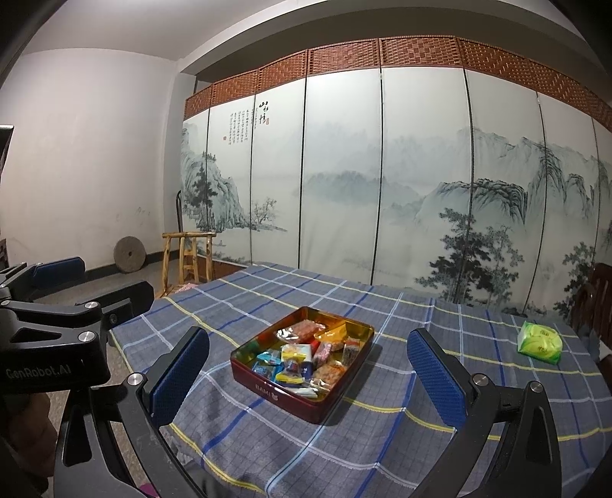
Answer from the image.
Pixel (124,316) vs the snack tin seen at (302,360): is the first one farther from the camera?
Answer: no
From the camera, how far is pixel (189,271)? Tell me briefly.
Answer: From the viewpoint of this photo, pixel (189,271) is 1515 mm away.
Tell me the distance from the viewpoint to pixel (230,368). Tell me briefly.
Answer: The depth of pixel (230,368) is 379 mm.
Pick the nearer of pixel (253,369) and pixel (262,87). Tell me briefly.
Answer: Of pixel (253,369) and pixel (262,87), nearest the camera position is pixel (253,369).
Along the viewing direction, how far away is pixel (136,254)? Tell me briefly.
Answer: The range from the camera to pixel (136,254) is 2523 mm.
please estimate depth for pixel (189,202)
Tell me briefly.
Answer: Pixel (189,202) has a depth from the camera of 2068 mm.
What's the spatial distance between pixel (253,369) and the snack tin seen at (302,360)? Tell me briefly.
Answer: Straight-line distance, pixel (253,369) to the snack tin seen at (302,360): 86 mm.
